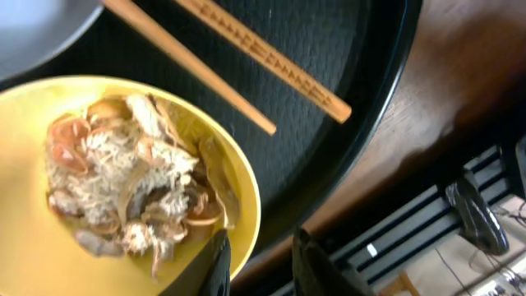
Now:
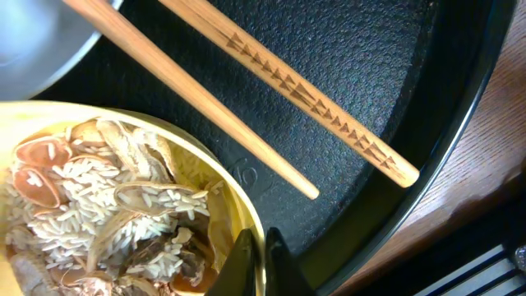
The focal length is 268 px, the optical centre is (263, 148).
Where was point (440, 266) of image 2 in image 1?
[390, 207]
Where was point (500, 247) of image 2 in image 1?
[435, 187]
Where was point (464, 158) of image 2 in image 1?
[406, 115]
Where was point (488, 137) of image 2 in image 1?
[424, 97]
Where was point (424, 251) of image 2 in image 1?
[379, 197]
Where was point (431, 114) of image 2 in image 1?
[372, 74]
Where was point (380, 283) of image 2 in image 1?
[342, 225]
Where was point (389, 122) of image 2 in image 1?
[342, 81]
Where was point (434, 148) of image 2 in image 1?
[375, 101]
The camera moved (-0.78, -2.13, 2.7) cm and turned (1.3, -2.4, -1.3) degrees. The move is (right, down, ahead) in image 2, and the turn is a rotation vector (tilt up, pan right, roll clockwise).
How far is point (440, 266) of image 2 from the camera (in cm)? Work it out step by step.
In image 1: (390, 207)
Lens distortion: small
With the camera's turn undone = (390, 207) rotated by (-1.3, 2.4, 1.3) degrees = (403, 218)
Disparity in y = 218 - 266 = -48 px
Pixels from centre = 218 - 148 = 70 px
Depth = (focal length * move down - pixels from centre * move ahead) / disparity = (268 * (-2.13) - 70 * 2.7) / (-48) = (-570.84 - 189) / (-48) = -759.84 / (-48) = 15.8 cm
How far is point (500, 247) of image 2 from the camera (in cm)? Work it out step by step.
In image 1: (435, 187)
Lens distortion: small
With the camera's turn undone = (435, 187) rotated by (-1.3, 2.4, 1.3) degrees = (451, 199)
Disparity in x = 451 - 500 = -49 px
Pixels from centre = 451 - 263 = 188 px
Depth = (focal length * move right - pixels from centre * move ahead) / disparity = (268 * (-0.78) - 188 * 2.7) / (-49) = (-209.04 - 507.6) / (-49) = -716.64 / (-49) = 14.6 cm
